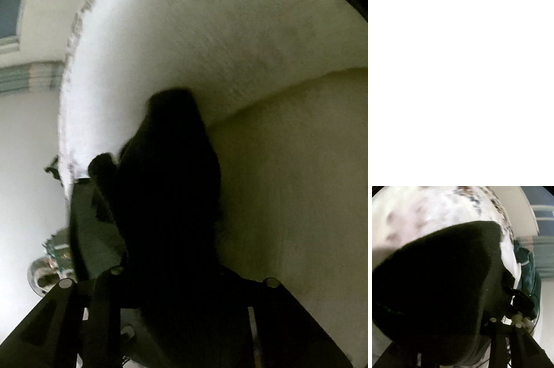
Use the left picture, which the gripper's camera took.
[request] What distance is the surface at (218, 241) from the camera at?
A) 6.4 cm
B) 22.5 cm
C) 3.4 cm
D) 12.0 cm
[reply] D
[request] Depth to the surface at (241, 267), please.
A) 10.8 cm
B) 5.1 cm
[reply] A
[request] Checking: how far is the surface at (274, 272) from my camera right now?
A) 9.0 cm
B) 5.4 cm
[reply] A
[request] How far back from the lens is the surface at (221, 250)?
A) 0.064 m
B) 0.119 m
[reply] B
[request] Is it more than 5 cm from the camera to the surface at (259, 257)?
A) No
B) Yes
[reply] B
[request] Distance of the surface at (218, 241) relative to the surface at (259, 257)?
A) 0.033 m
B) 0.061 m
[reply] A
